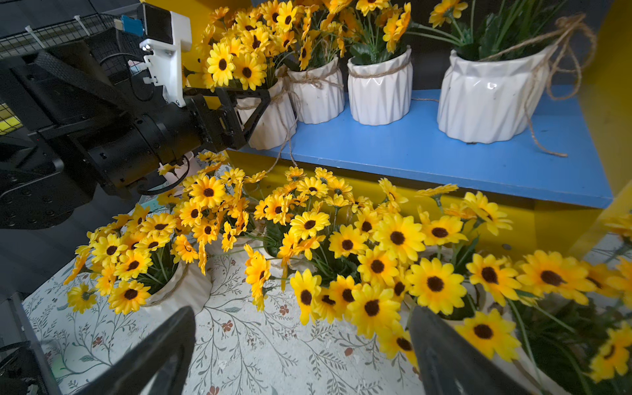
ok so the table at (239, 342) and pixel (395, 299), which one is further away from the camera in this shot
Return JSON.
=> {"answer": "table at (239, 342)"}
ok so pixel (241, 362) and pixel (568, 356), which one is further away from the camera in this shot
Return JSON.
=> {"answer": "pixel (241, 362)"}
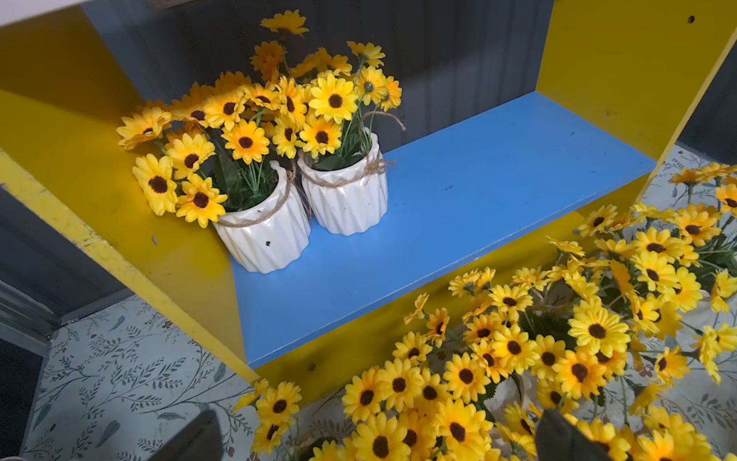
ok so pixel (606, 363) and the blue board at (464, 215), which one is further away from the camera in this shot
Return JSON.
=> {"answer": "blue board at (464, 215)"}
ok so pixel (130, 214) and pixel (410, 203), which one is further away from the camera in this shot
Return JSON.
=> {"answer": "pixel (410, 203)"}
